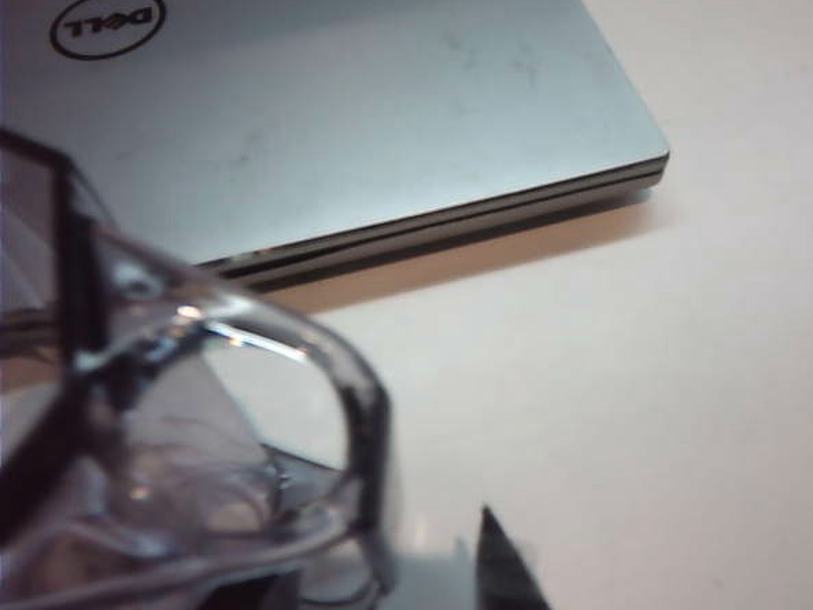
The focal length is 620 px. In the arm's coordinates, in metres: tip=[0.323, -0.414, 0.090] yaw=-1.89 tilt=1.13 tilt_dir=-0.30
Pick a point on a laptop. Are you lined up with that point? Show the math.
Laptop: at (278, 115)
Spot straight below the gripper: (415, 596)
Error right in the image ~ -0.047 m
Error up in the image ~ 0.130 m
Image right, in the arm's axes = (cos(yaw), sin(yaw)) = (cos(-1.89), sin(-1.89)) = (-0.314, -0.949)
Image up, in the arm's axes = (-sin(yaw), cos(yaw)) = (0.949, -0.314)
Move = error right * image right + error up * image up = -0.047 * (-0.314, -0.949) + 0.130 * (0.949, -0.314) = (0.138, 0.004) m
Goal = tip + move = (0.323, -0.414) + (0.138, 0.004) = (0.461, -0.410) m
Distance to move = sqrt(0.138**2 + 0.004**2) = 0.138 m
Lined up (within 0.02 m)? 0.138 >= 0.02, so no
